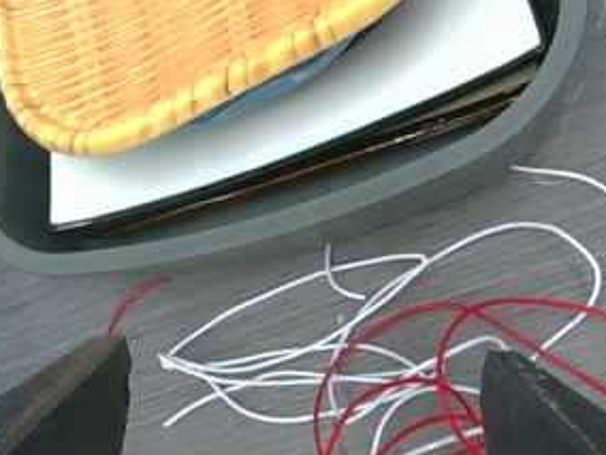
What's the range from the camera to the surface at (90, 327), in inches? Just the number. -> 14.8
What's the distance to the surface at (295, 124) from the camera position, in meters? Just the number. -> 0.329
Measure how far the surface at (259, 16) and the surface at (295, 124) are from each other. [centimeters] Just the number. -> 4.5
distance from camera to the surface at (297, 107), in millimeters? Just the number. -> 331
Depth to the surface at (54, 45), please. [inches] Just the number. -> 13.6
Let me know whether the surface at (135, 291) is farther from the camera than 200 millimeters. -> Yes.
